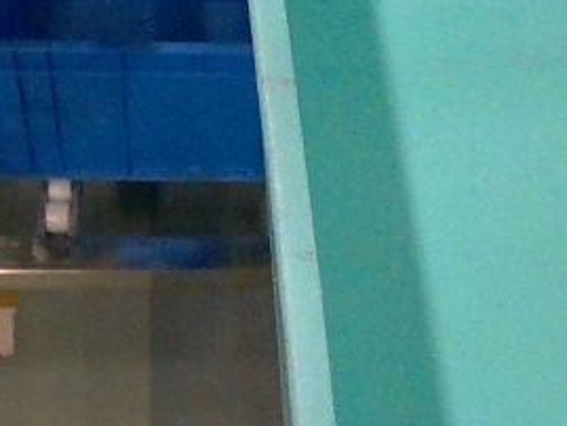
Tell me how far into the scene the spot at (350, 319) sits, measured from the camera. Use cm. Reply in plain English. About 17.9 centimeters from the camera.
What is the depth value of the spot at (466, 224)? Use cm. Reply in plain English. About 19.2 centimeters from the camera.
Figure out whether the spot at (87, 81) or the spot at (483, 3) is nearer the camera. Reply in plain English. Should be the spot at (483, 3).
Looking at this photo, what's the depth of the spot at (500, 22)? Use cm. Reply in plain English. Close to 21.4 centimeters.
Next, the distance between the spot at (466, 224) and the spot at (536, 106). Use cm. Reply in plain English. Best guess: 3.6 centimeters.
Quick check: how far is the spot at (350, 319) from the spot at (367, 203)? Use cm. Reply in plain English. About 2.8 centimeters.
How far from the camera would you say the spot at (536, 106) is? Use cm. Reply in plain English. Roughly 20.5 centimeters from the viewpoint.
Give me the range from the camera to the spot at (367, 203). Use cm. Reply in plain English. Looks like 19.2 centimeters.
